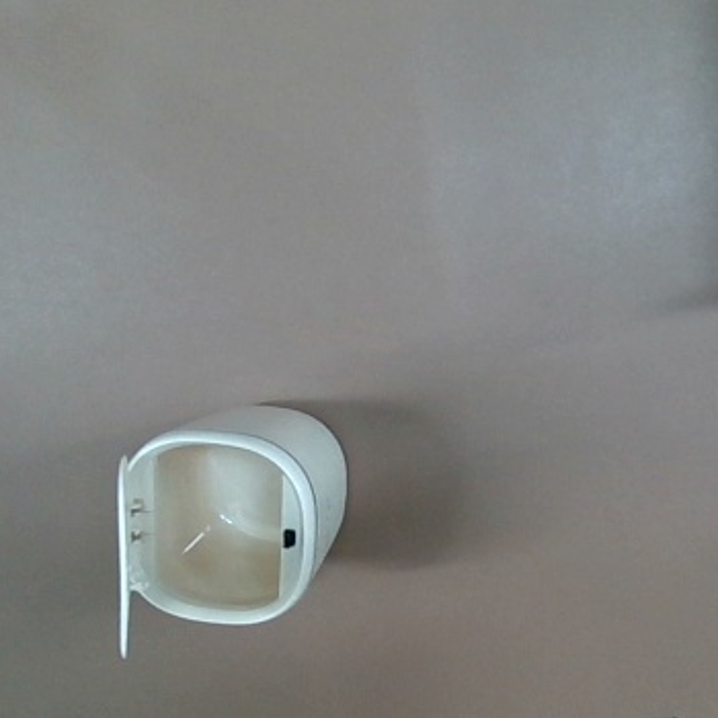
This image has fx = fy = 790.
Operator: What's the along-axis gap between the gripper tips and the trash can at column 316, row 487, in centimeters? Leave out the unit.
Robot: 37.6
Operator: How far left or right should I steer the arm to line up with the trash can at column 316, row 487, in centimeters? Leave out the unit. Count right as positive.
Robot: -9.3
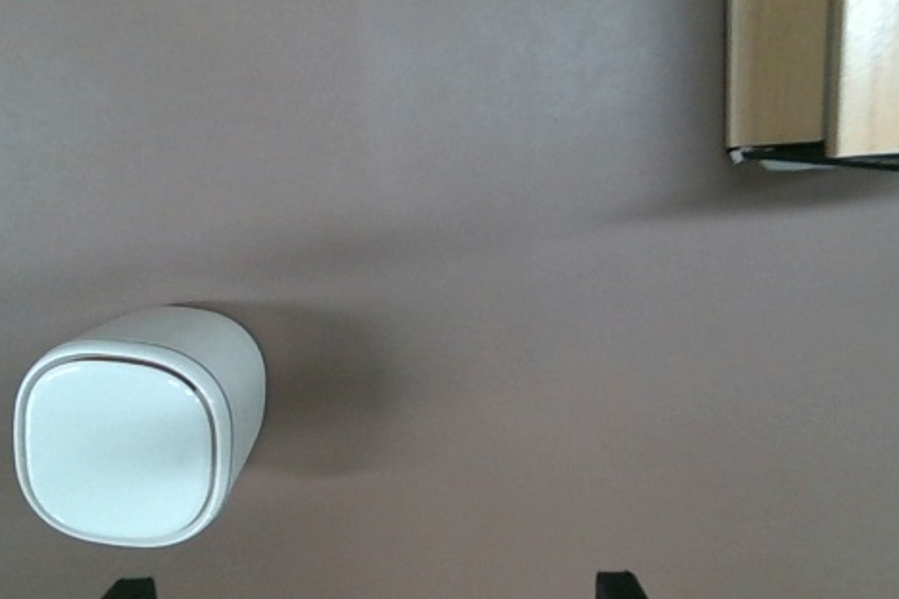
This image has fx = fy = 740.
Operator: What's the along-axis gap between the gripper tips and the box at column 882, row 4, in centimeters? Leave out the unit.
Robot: 23.2
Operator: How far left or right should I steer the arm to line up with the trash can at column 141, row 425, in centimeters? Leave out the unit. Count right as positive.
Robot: -16.4
